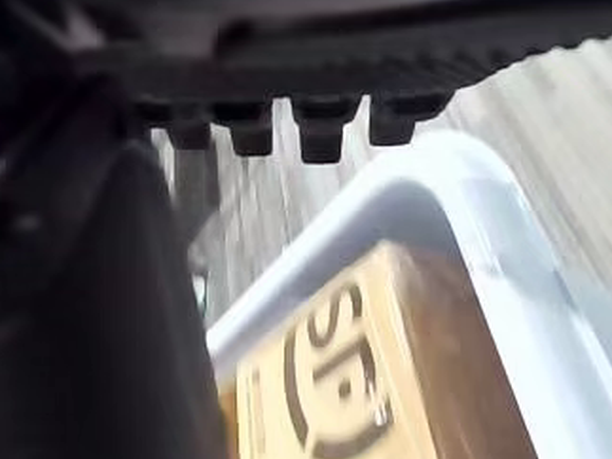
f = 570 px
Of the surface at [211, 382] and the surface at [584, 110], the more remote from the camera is the surface at [584, 110].
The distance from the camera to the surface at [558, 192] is 78.7 centimetres.
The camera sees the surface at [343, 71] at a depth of 6.4 centimetres.
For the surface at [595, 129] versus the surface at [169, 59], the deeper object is the surface at [595, 129].
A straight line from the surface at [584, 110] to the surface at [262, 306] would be 64.0 centimetres long.
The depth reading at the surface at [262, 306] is 29.7 centimetres.
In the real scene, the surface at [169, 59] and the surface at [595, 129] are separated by 80.6 centimetres, point to point.
